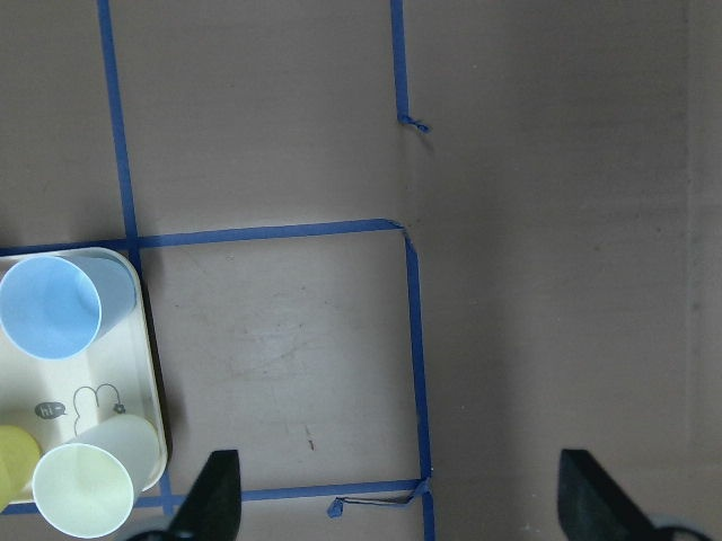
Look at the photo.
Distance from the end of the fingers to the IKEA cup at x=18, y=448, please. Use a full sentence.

From the fingertips, the distance to the IKEA cup at x=18, y=448 comes to 431 millimeters.

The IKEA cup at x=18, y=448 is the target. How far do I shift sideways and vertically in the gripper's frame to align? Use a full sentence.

Aligning the claw with the IKEA cup at x=18, y=448 in gripper coordinates takes 311 millimeters left and 125 millimeters down.

